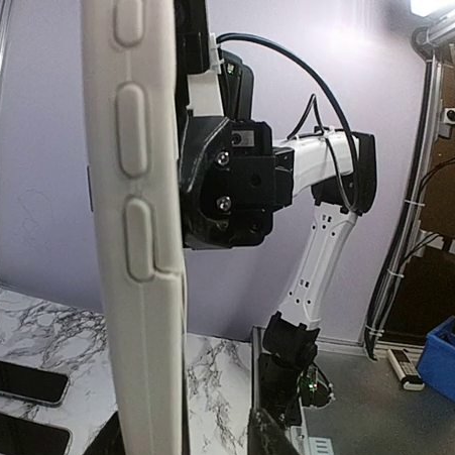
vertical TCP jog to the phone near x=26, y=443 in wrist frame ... 12 inches down.
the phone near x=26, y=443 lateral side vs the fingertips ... Left.
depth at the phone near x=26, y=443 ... 14 inches.
